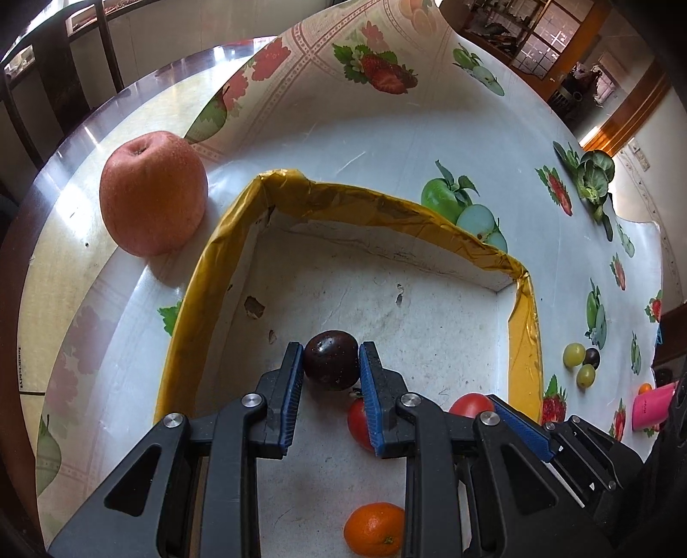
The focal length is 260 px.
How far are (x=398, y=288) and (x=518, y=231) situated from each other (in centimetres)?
14.3

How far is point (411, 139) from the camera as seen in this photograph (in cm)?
19.2

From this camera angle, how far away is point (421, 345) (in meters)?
0.149

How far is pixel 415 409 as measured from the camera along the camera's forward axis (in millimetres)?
69

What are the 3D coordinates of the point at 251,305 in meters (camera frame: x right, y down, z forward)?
(-0.041, 0.013, 0.134)

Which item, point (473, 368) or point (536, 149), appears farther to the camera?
point (536, 149)

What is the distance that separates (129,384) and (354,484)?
0.451ft

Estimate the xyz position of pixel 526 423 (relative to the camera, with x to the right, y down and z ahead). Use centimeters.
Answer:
(10.1, 7.4, 9.3)

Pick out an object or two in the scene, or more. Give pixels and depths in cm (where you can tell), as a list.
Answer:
- dark plum (332,359): 10.9 cm
- yellow-rimmed tray (206,274): 9.1 cm
- small orange (375,530)

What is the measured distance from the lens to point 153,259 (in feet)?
0.454

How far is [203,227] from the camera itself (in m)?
0.150

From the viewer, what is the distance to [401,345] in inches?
5.76

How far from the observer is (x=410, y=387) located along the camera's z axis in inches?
5.44

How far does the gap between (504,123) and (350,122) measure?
202 mm

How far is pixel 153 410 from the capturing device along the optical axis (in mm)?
109

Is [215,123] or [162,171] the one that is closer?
[162,171]

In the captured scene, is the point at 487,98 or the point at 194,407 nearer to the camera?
the point at 194,407

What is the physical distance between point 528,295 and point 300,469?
17.4 centimetres
